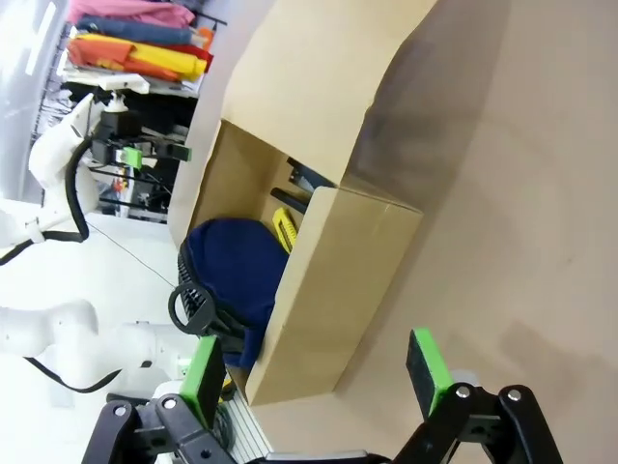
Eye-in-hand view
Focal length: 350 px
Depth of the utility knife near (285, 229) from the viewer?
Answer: The depth is 38.0 centimeters.
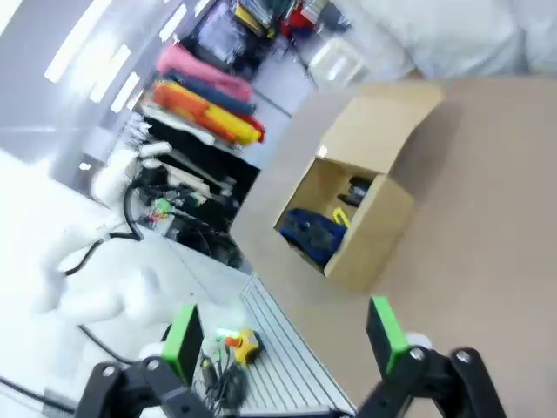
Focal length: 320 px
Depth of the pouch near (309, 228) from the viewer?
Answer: The depth is 48.9 centimeters.
